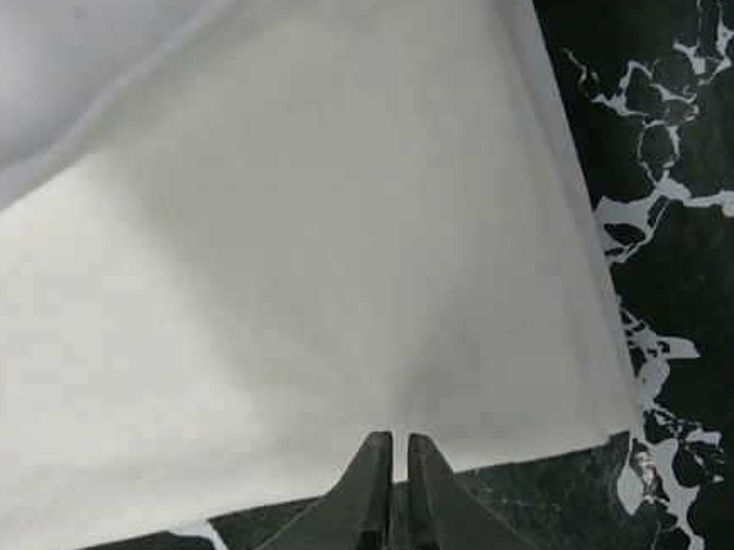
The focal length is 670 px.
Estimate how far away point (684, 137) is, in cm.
12.3
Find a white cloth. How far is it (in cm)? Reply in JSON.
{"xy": [318, 237], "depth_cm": 14.1}
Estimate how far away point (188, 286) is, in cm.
14.9
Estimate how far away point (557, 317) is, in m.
0.144
